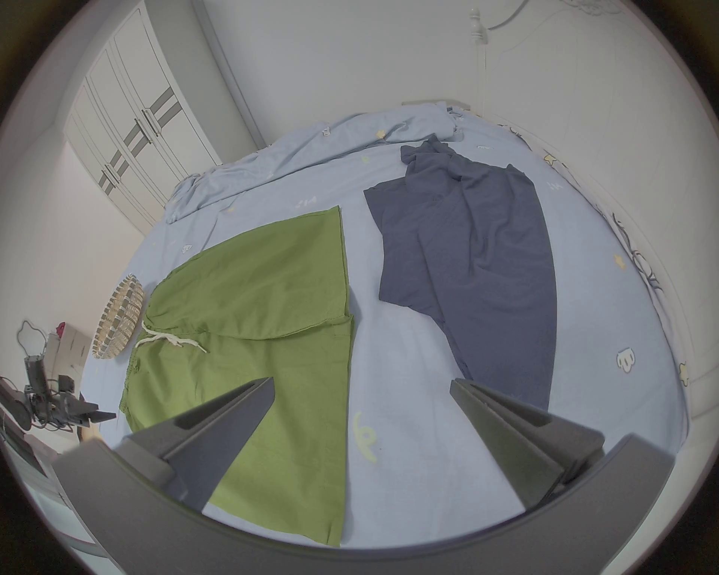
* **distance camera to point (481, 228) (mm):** 265
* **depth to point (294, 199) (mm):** 446
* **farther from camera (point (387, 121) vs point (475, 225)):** point (387, 121)
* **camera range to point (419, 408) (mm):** 168
